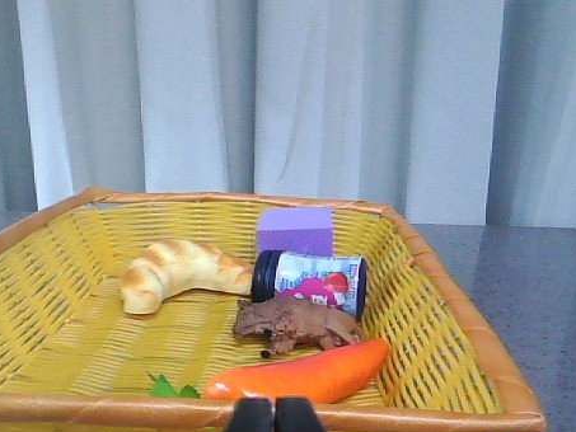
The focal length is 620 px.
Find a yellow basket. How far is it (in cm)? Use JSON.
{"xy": [12, 369], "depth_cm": 36.4}
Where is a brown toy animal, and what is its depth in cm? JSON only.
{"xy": [294, 320], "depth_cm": 39.8}
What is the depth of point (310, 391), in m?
0.306
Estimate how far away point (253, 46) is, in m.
0.668
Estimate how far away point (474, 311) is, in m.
0.310
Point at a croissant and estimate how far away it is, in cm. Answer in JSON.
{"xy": [172, 267], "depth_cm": 47.3}
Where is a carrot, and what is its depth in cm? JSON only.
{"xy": [331, 375], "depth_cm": 32.5}
